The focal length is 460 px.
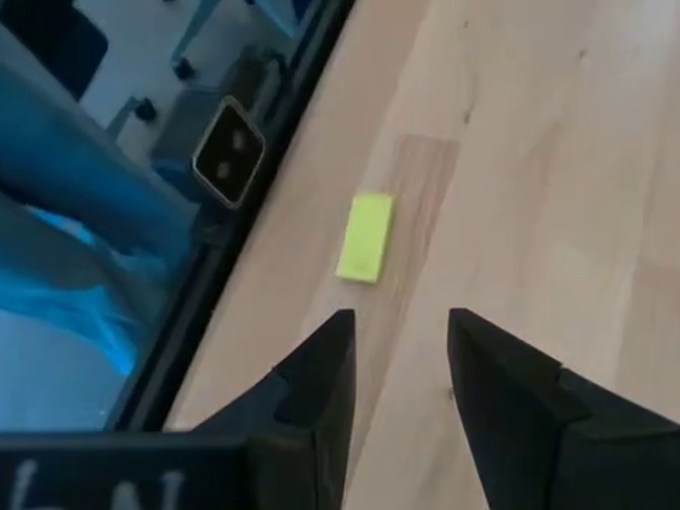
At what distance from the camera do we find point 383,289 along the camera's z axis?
0.746 ft

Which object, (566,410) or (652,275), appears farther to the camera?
(652,275)

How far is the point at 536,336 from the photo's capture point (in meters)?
0.202

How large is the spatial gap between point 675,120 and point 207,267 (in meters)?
0.253

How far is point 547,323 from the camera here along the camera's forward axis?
8.00 inches

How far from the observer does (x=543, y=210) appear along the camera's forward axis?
0.222 m

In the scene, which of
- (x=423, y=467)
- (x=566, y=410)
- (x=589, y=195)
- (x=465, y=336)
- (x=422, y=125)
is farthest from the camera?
(x=422, y=125)

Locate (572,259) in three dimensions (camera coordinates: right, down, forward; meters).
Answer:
(0.109, 0.002, 0.211)

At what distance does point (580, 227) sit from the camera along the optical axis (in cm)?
21.5

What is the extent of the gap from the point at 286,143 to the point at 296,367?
0.710ft

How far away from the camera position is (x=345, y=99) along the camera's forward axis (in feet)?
0.905

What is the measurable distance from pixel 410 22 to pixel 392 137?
86 mm

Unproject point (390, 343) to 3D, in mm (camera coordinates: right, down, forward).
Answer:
(24, 42, 217)

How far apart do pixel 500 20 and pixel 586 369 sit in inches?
8.09

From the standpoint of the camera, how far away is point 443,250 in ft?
0.745

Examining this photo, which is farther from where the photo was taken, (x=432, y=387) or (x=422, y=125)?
(x=422, y=125)

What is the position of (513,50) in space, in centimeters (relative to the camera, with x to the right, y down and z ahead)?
(10.0, -11.8, 26.1)

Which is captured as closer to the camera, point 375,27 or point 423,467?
point 423,467

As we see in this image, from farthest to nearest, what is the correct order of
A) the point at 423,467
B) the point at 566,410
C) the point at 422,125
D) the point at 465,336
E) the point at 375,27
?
the point at 375,27
the point at 422,125
the point at 423,467
the point at 465,336
the point at 566,410

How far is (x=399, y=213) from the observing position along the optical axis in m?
0.240

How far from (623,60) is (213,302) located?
0.258m

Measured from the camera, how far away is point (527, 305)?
0.683ft

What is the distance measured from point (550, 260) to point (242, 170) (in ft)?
0.522
